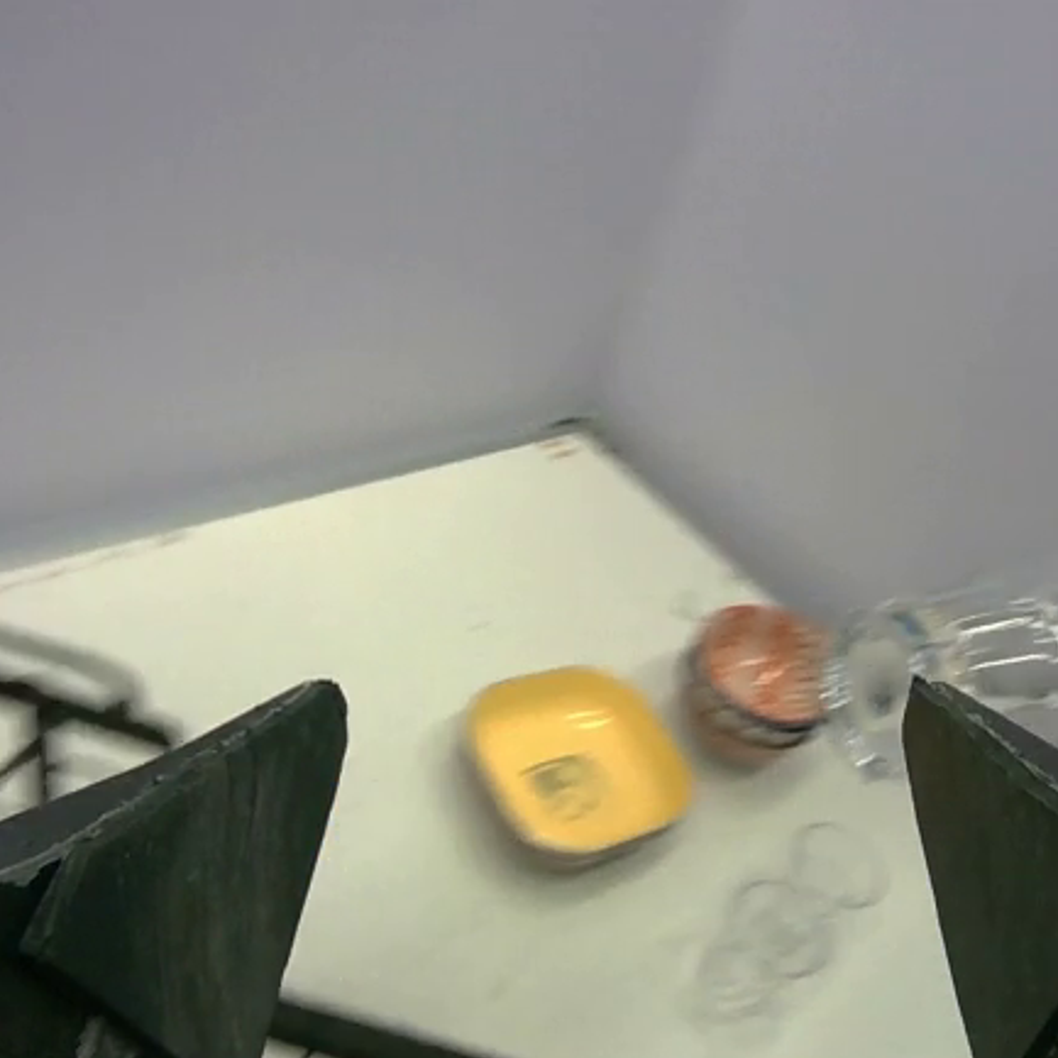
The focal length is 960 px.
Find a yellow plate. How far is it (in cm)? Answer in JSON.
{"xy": [585, 770], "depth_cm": 67.6}
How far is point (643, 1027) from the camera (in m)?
0.565
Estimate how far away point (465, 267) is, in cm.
80.0
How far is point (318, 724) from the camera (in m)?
0.140
